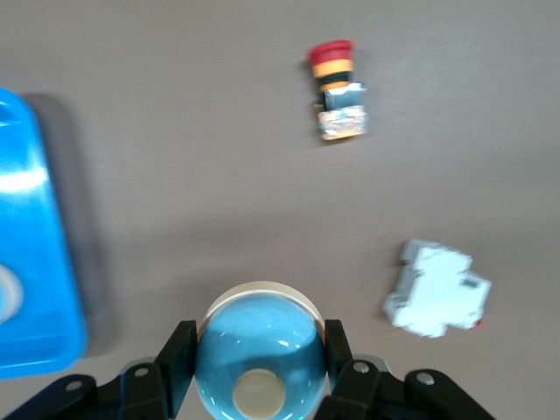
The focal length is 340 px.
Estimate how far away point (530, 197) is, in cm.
31.2
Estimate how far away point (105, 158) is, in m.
0.32
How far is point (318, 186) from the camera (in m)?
0.32
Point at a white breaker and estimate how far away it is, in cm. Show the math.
Pixel: (435, 290)
Endpoints: (424, 336), (453, 249)
Size in the image = √((453 - 424)² + (336 - 249)²) = 92 px
Real size ≈ 8.1 cm
Distance from the camera = focal length · real size / size in the image = 340 · 8.1 / 92 = 29.9 cm
